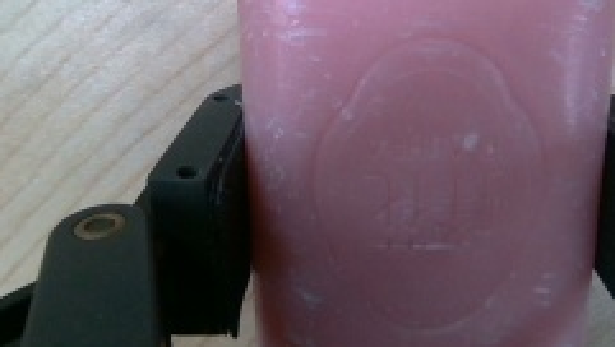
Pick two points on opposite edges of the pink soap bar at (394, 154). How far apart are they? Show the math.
Physical size ≈ 4.5 cm
Edge pixels: (248, 154), (600, 154)
Size in the image = 600 - 248 = 352 px
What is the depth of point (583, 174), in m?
0.07
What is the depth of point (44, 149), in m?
0.11
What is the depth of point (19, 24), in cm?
10.7
